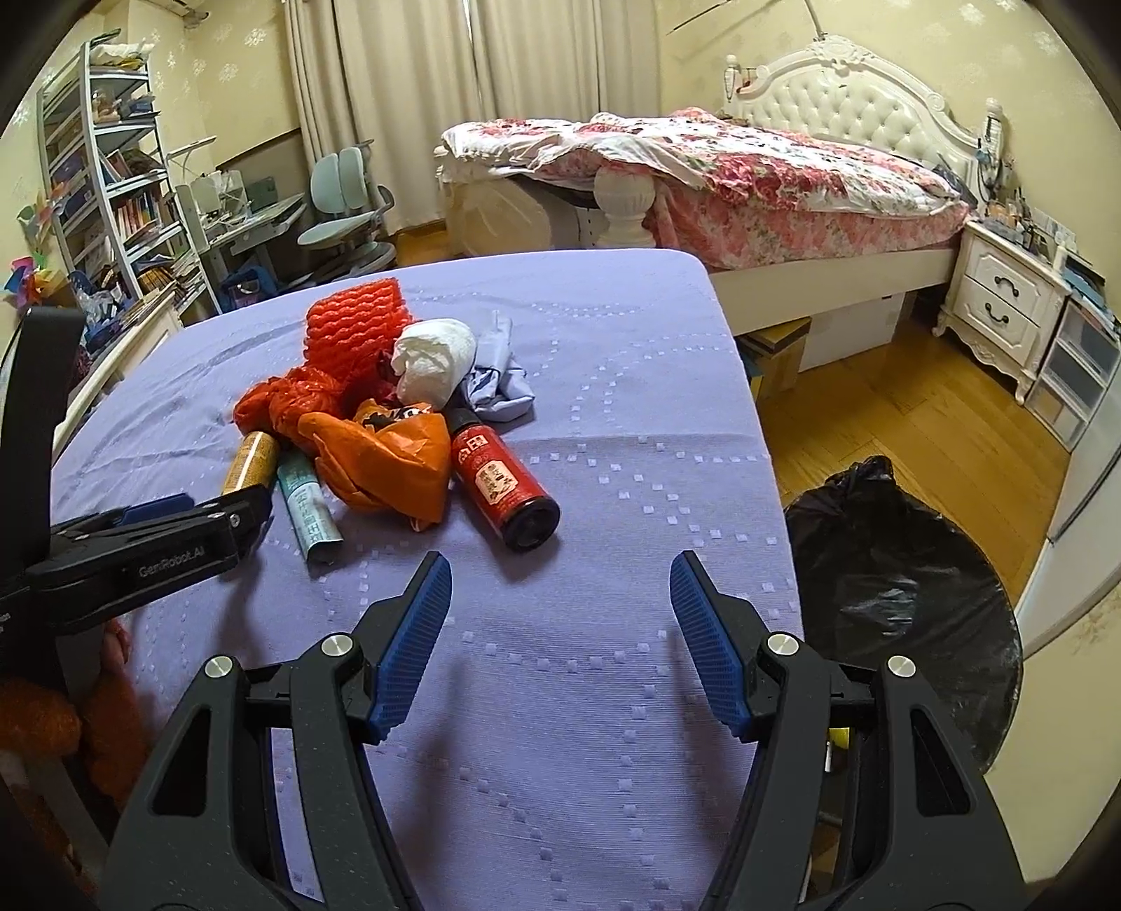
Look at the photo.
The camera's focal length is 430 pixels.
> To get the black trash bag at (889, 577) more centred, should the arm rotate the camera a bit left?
No
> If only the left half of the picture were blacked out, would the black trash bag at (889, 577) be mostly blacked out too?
No
